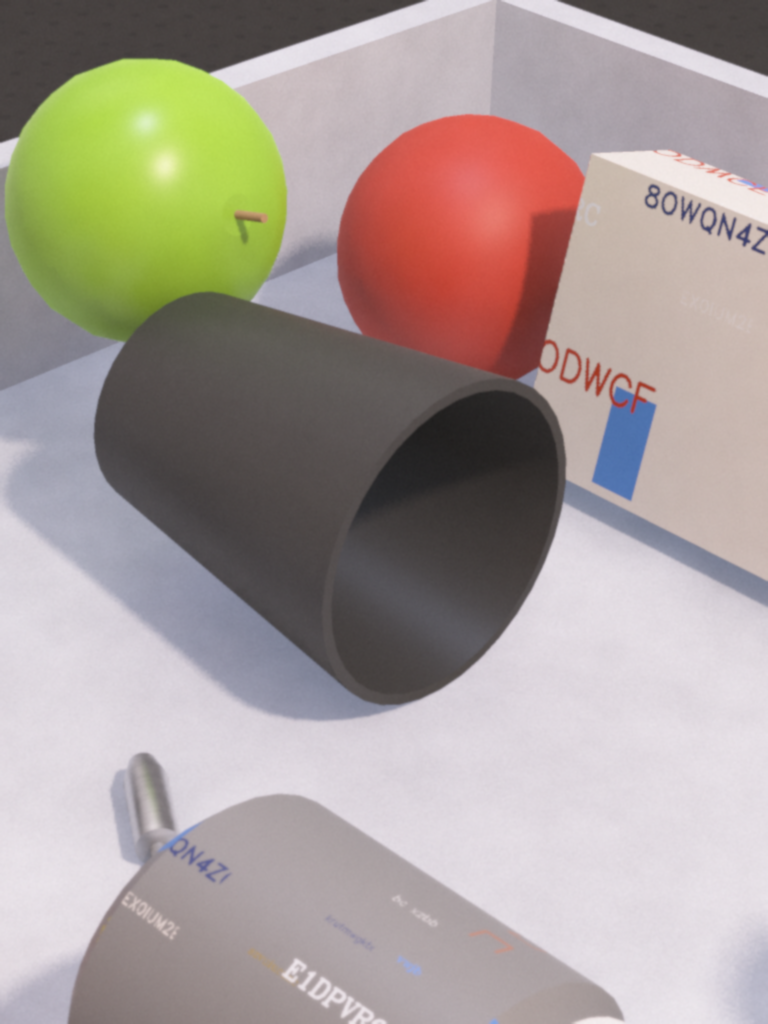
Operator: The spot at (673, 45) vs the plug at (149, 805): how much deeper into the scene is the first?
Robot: The gap is 25.0 centimeters.
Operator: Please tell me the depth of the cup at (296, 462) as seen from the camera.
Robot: Maybe 60.1 centimeters.
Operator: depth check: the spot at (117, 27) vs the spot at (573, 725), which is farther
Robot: It would be the spot at (117, 27).
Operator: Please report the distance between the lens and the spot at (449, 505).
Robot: Depth: 66.7 centimeters.
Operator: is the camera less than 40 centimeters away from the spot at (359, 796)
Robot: Nope
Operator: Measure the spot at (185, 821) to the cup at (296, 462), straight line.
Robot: 8.9 centimeters
